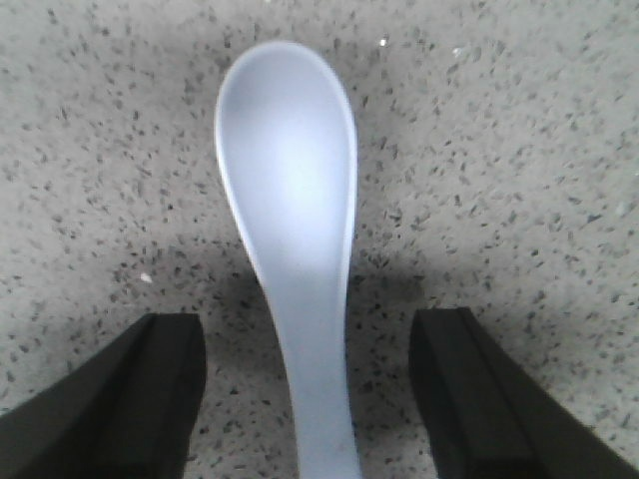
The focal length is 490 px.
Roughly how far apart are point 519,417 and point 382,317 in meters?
0.070

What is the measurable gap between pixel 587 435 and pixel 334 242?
0.076 meters

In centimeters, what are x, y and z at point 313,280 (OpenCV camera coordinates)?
(0.1, 1.7, 13.6)

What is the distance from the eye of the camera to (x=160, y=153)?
147 mm

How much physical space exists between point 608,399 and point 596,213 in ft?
0.181

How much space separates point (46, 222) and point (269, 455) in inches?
3.69

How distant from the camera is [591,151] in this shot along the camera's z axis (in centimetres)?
14.7

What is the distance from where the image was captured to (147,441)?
7.1 cm

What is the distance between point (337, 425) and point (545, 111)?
108 millimetres

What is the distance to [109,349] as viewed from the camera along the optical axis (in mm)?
91

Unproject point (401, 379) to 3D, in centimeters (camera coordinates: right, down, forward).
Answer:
(2.7, 4.7, 14.4)

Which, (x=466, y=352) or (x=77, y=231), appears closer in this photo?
(x=466, y=352)

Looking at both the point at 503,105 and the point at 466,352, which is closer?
the point at 466,352

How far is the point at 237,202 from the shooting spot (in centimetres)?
13.8

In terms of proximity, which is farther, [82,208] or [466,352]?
[82,208]

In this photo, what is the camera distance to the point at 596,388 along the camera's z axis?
0.146m

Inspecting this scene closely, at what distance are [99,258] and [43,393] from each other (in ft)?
0.235

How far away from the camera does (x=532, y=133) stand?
147 millimetres

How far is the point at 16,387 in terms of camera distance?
0.144 m

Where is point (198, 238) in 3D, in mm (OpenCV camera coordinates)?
(-32, 5, 144)

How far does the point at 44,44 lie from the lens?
149 mm
